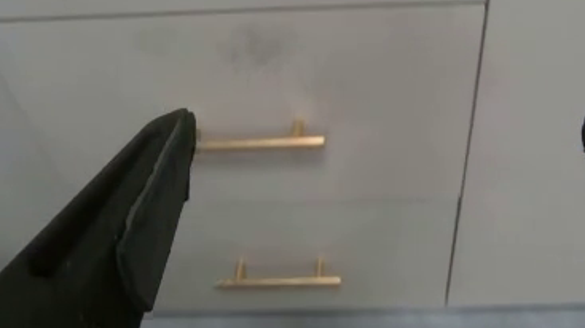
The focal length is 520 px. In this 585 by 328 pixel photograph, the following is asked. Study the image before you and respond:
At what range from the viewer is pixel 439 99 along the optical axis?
0.454 m

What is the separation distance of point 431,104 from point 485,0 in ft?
0.361

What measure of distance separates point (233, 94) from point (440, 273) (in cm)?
37.9

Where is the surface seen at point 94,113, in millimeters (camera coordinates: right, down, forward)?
(-184, -48, 514)

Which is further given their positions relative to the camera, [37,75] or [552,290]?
[552,290]

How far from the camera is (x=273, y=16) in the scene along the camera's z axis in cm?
40.7

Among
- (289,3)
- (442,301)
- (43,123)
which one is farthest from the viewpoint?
(442,301)

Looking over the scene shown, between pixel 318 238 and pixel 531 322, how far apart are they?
34.4 centimetres

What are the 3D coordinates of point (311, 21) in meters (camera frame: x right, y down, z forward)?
(0.015, -0.112, 0.406)

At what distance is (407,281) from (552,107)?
333mm

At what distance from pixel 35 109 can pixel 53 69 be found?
6.4cm

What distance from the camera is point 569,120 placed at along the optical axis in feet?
1.501

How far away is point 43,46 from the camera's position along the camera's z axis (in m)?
0.457

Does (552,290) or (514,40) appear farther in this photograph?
(552,290)

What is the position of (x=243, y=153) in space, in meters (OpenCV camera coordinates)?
(-0.048, -0.011, 0.534)

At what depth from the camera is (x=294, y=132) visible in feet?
1.627

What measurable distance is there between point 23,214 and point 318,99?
42.5 cm

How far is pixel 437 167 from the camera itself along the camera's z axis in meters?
0.522

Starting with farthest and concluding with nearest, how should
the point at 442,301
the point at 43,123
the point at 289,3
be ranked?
the point at 442,301
the point at 43,123
the point at 289,3

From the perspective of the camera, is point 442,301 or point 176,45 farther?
point 442,301

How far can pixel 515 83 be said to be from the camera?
0.432m

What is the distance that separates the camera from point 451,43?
40.8 cm

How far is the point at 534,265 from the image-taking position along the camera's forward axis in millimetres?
648
